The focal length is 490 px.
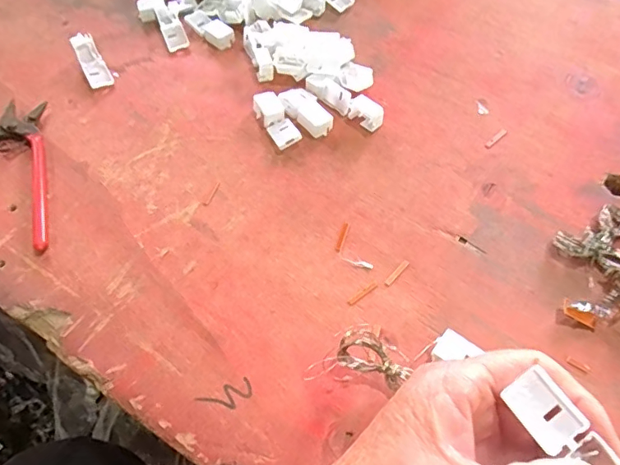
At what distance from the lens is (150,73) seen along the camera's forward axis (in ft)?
1.447

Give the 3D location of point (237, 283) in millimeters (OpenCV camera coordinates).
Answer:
(-47, 32, 317)

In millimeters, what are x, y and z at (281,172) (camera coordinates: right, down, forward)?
(-21, -45, 367)

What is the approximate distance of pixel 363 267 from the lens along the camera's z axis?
12.52 inches

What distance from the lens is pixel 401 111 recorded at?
1.292ft

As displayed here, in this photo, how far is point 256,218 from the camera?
34.4 centimetres

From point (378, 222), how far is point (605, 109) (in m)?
0.209

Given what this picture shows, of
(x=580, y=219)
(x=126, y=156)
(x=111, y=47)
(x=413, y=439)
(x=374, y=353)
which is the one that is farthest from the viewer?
(x=111, y=47)

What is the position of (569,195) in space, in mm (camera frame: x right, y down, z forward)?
(180, -26, 343)

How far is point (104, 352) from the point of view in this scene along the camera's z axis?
0.295 meters

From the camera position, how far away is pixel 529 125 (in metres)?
0.379

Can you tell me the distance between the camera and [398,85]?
1.342 feet

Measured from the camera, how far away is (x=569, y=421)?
0.184m

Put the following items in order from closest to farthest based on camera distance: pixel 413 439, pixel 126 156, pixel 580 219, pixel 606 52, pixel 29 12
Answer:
pixel 413 439 → pixel 580 219 → pixel 126 156 → pixel 606 52 → pixel 29 12

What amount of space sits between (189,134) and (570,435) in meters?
0.325

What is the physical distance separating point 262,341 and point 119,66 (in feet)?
0.981

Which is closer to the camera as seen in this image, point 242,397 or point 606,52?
point 242,397

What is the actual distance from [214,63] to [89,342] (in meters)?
0.265

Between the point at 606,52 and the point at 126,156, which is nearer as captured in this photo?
the point at 126,156

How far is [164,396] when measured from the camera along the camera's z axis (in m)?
0.280

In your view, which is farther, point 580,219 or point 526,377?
point 580,219

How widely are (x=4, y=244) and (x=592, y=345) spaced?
0.383 meters

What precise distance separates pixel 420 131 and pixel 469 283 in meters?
0.132
